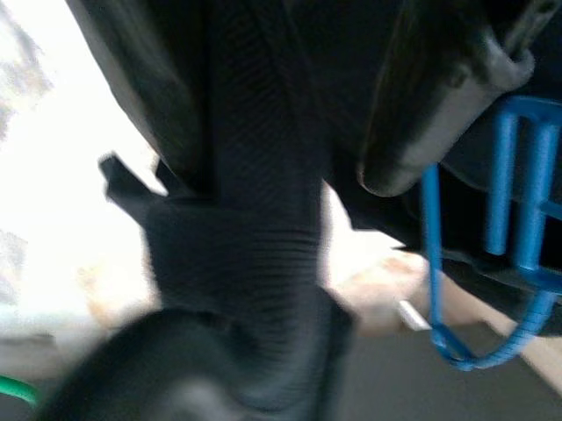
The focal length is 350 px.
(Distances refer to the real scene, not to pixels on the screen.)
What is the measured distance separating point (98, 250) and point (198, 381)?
0.927 metres

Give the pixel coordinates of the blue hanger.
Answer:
[531,219]

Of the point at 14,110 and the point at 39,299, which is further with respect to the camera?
the point at 39,299

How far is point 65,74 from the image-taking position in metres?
0.677

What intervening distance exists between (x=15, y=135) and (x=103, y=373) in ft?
2.675

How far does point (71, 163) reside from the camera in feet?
2.516

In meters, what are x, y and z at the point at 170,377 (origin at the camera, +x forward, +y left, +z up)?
(0.074, 0.023, -0.035)

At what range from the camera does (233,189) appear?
0.061 m

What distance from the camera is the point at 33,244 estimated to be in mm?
841

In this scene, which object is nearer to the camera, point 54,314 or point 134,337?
point 134,337

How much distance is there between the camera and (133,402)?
0.313 ft

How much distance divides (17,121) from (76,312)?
52.6 cm

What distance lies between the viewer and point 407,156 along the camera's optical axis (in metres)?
0.075

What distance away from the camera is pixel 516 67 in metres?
0.062

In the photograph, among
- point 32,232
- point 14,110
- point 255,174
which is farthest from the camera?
point 32,232

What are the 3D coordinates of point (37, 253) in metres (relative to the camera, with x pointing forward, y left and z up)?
(0.854, 0.598, -0.094)

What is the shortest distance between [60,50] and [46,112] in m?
0.128

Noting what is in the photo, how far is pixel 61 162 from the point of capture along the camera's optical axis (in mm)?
761
